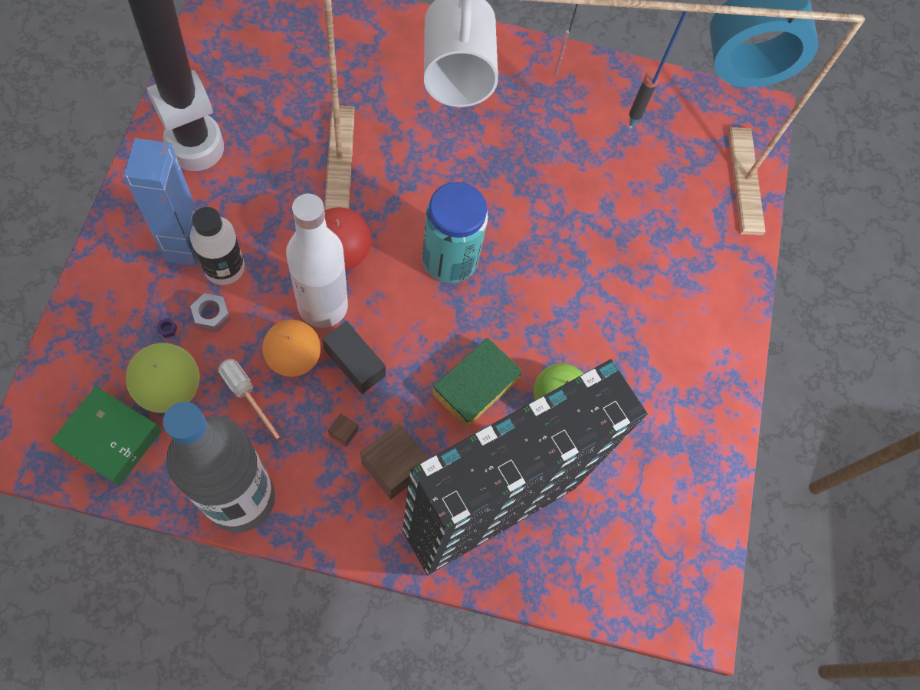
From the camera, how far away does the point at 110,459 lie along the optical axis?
943 mm

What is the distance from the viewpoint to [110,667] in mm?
1683

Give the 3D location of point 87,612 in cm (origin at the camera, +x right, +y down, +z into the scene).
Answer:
(-72.7, 52.2, 171.4)

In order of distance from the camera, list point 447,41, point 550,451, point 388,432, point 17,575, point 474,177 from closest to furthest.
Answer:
1. point 550,451
2. point 447,41
3. point 388,432
4. point 474,177
5. point 17,575

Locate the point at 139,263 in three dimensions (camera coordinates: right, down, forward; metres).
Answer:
(-0.386, -0.098, 1.060)

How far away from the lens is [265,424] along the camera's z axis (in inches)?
38.82

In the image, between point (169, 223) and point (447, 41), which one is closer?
point (447, 41)

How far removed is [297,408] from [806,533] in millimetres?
1325

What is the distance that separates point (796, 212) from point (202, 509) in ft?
5.881

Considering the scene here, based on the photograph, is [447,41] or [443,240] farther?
[443,240]

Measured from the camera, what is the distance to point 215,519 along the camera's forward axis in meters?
0.891

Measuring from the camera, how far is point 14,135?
2085 millimetres

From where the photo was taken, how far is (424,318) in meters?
1.065

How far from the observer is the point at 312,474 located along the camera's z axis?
0.984m

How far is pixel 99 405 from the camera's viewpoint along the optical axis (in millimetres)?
963

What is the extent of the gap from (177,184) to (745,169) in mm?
721

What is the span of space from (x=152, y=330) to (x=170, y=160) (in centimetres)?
21.9
